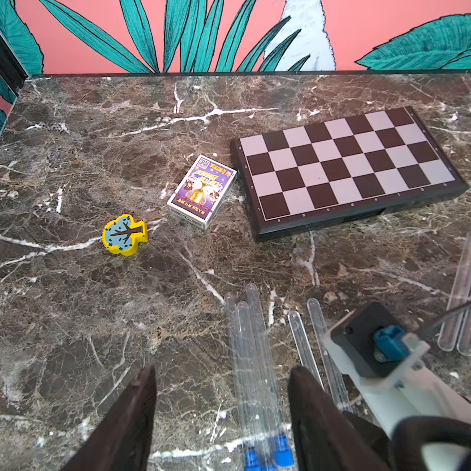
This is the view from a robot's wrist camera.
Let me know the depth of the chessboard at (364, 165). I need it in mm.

354 mm.

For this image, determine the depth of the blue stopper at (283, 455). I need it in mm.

239 mm.

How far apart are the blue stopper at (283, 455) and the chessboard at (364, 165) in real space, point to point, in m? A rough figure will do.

0.33 m.

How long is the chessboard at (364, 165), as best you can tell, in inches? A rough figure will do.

11 in.

